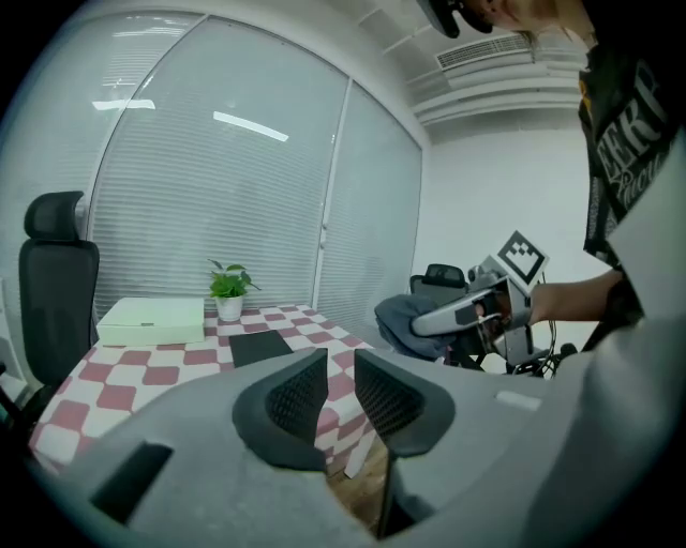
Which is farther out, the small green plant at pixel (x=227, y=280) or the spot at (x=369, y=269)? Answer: the spot at (x=369, y=269)
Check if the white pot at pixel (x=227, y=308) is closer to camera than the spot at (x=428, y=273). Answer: yes
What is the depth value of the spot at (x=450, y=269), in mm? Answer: about 1148 millimeters
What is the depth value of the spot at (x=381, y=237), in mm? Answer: about 1165 millimeters
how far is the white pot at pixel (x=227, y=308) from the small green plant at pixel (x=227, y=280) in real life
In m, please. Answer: about 0.10 meters
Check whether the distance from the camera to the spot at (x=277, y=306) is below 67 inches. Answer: yes
